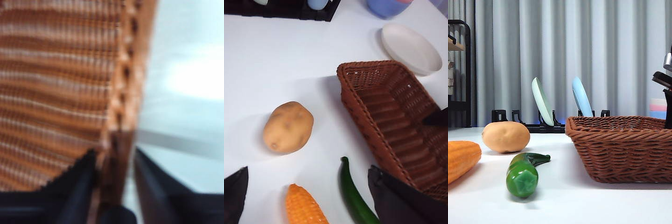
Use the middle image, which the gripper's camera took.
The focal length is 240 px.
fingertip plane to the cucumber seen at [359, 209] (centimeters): 15.4
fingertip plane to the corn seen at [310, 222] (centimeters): 9.9
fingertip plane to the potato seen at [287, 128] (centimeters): 18.4
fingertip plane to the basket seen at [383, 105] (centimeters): 36.3
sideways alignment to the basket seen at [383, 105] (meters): 0.155 right
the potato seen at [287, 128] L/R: left
